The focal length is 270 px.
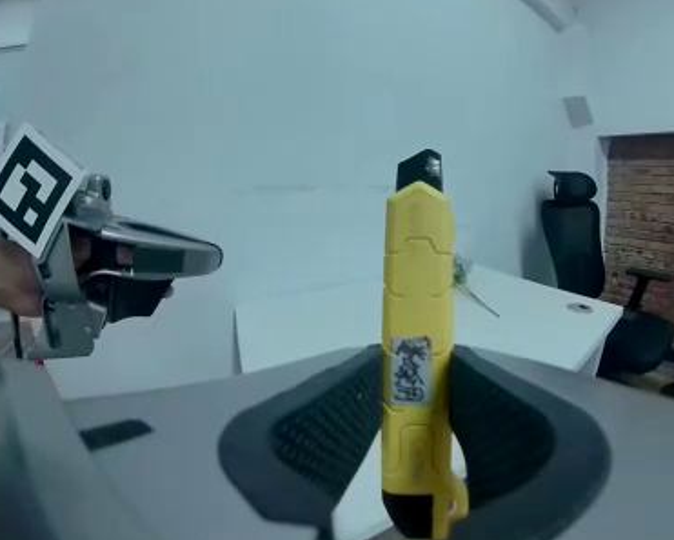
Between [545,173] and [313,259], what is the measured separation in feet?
4.395

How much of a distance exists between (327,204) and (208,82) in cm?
45.3

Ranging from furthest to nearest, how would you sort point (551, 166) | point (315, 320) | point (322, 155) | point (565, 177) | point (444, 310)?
point (551, 166)
point (565, 177)
point (322, 155)
point (315, 320)
point (444, 310)

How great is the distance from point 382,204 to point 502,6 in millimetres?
1225

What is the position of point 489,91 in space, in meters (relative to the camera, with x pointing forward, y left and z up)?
(0.884, -0.624, 0.755)

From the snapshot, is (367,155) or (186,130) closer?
(186,130)

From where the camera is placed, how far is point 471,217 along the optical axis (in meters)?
1.002

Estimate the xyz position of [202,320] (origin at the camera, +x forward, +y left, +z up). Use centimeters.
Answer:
(75.3, 36.0, -14.1)

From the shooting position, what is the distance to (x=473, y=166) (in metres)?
0.945

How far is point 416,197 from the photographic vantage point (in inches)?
4.20

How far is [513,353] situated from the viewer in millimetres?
451

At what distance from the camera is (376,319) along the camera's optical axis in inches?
25.74

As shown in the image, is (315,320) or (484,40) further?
(484,40)

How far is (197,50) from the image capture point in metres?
0.556

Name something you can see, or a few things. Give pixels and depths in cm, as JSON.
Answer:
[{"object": "yellow plastic utility knife", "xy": [416, 346], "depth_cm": 10.9}]

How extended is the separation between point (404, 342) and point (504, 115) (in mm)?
1301

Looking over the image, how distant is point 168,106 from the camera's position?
582 mm

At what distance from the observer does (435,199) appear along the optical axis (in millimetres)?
105
